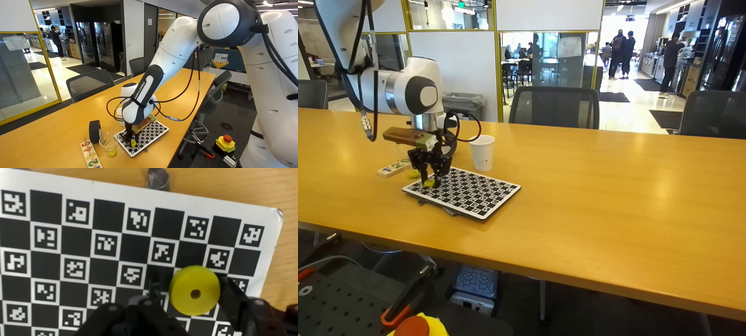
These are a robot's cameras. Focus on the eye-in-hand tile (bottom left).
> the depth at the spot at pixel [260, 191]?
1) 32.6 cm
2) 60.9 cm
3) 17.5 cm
3) 17.5 cm
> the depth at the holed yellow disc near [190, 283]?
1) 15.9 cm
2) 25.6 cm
1) 15.9 cm
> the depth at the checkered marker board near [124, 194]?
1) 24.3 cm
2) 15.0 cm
2) 15.0 cm
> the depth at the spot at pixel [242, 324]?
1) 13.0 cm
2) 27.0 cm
1) 13.0 cm
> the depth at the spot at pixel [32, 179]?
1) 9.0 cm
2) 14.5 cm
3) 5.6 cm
2) 14.5 cm
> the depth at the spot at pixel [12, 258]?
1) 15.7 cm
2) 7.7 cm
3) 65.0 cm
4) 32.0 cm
1) 15.7 cm
